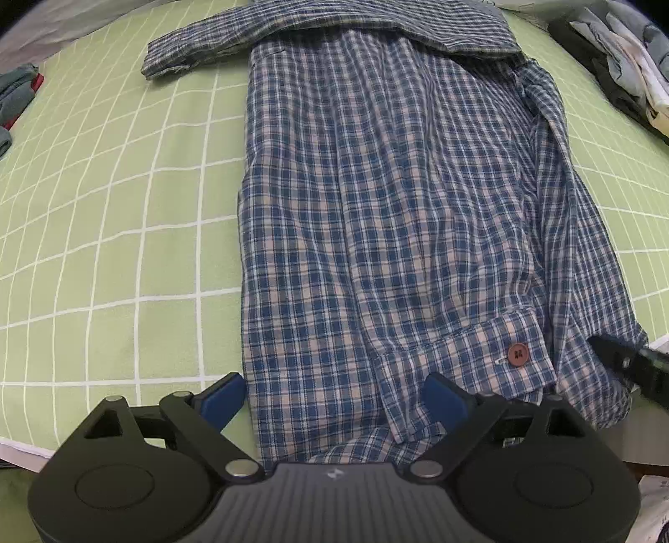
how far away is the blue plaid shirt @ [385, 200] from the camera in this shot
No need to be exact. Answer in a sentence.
The estimated depth of the blue plaid shirt @ [385, 200] from the camera is 17 centimeters.
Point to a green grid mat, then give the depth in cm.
[125, 176], 17 centimeters
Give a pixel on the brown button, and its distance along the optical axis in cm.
[517, 353], 15 centimeters
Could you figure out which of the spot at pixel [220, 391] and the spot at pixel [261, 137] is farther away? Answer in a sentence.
Depth comparison of the spot at pixel [220, 391] and the spot at pixel [261, 137]: the farther is the spot at pixel [261, 137].
